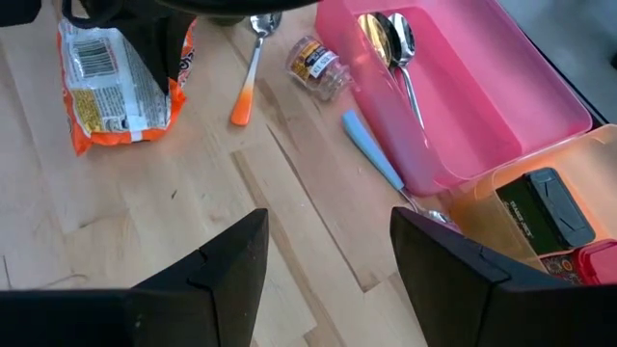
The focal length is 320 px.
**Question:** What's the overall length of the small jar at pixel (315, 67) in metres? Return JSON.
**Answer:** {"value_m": 0.058}

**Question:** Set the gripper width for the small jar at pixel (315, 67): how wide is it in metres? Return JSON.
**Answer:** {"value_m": 0.039}

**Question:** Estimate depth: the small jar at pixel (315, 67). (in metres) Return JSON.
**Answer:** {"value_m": 0.287}

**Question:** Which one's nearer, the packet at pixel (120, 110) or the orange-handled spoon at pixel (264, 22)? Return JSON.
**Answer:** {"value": "packet"}

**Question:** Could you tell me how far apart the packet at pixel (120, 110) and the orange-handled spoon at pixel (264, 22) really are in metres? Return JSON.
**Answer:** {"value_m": 0.176}

